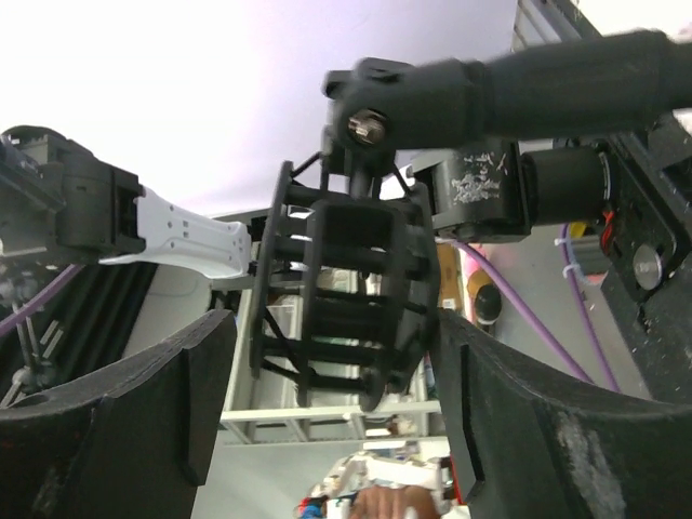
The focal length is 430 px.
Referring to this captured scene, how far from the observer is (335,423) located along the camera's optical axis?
7.316 ft

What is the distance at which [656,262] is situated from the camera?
280 mm

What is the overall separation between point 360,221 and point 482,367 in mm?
55

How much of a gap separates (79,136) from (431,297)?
0.705 m

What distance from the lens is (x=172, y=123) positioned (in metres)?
0.623

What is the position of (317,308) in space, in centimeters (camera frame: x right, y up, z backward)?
(-0.9, -1.3, -12.2)

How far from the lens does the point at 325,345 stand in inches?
4.89

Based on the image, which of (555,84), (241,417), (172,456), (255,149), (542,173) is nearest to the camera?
(172,456)

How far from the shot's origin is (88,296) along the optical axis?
8.012 feet

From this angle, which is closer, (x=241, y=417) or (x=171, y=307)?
(x=241, y=417)

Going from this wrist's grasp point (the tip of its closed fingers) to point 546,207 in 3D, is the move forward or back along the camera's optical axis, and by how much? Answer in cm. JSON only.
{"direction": "forward", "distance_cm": 17.6}

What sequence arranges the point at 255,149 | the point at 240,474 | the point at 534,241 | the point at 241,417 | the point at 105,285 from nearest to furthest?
the point at 534,241 < the point at 255,149 < the point at 241,417 < the point at 240,474 < the point at 105,285

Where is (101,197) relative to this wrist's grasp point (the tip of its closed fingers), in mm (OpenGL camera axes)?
(-174, 67, -157)

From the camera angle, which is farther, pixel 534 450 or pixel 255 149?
pixel 255 149

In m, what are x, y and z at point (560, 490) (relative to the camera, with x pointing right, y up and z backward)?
(0.032, -0.034, -0.063)

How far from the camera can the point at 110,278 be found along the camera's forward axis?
2.590 m

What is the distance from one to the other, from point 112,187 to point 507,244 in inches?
20.75

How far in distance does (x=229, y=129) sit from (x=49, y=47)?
0.785 feet

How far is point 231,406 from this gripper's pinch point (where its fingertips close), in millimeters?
2249

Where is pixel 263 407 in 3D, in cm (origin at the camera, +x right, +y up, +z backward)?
(-45.1, -76.6, -223.3)

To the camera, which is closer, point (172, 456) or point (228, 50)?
point (172, 456)

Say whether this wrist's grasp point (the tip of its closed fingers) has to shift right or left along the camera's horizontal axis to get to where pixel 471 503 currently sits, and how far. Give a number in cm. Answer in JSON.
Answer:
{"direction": "right", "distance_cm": 3.6}

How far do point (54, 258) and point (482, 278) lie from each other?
23.90 inches

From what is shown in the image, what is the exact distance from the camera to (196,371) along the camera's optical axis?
0.111 m

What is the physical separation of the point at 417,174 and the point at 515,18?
0.334 metres

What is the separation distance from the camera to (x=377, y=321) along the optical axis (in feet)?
0.403

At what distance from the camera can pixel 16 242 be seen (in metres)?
0.274
